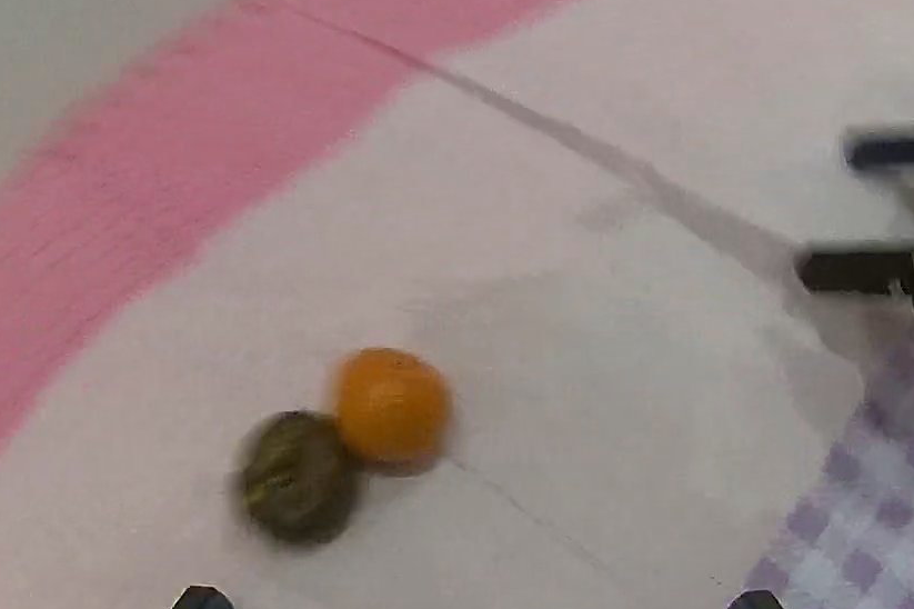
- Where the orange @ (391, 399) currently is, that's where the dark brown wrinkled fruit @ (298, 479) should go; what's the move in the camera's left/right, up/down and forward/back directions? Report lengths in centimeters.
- 3.0 centimeters to the right / 2.5 centimeters up / 0.2 centimeters back.
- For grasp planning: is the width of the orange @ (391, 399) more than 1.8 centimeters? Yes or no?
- Yes.
